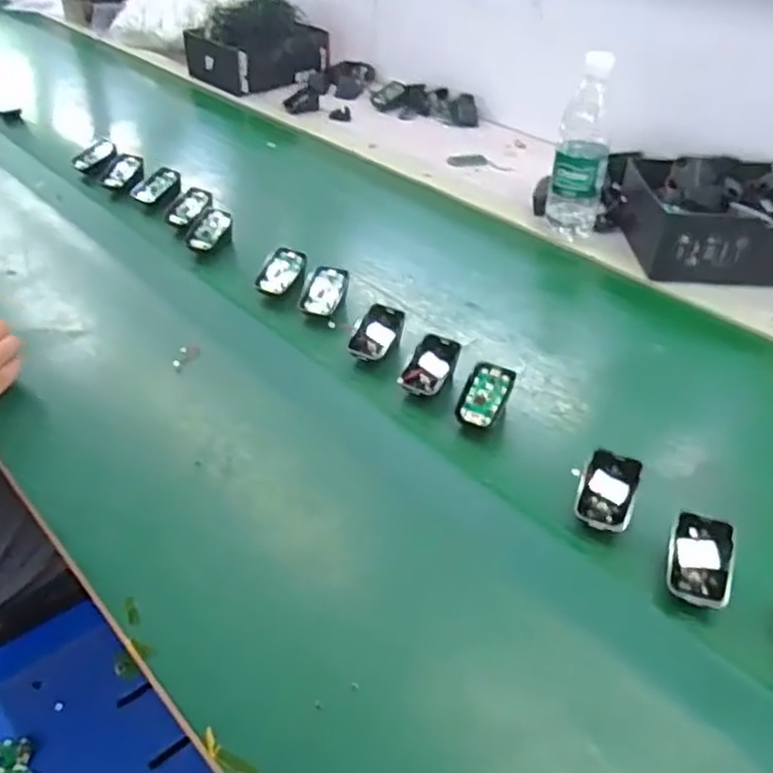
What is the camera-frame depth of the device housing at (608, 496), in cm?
58.5
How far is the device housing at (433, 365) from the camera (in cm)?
70.6
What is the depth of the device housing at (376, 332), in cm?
74.6
